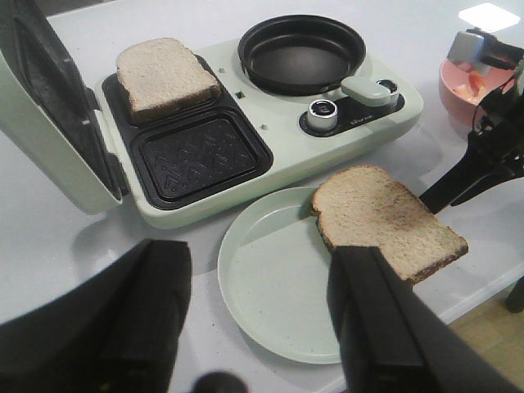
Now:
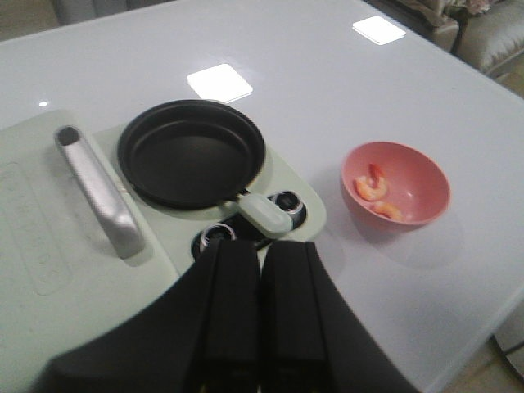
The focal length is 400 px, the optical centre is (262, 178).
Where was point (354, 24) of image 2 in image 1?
out of view
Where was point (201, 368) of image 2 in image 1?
on the gripper
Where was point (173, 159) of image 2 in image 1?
[283, 62]
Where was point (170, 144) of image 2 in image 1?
[281, 52]
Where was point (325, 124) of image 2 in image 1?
[426, 48]
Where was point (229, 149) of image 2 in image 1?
[333, 55]
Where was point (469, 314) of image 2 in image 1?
out of view
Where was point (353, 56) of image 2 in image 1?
out of view
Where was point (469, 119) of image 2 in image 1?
out of view
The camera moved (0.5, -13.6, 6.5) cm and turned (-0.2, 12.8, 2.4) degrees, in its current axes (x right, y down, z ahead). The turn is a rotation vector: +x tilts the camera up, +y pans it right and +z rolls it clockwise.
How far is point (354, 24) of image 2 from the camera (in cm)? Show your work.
In image 1: out of view, so can't triangulate
Depth ≈ 85.8 cm
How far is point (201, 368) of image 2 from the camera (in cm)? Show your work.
In image 1: it moves with the camera, so can't triangulate
Depth ≈ 7.2 cm
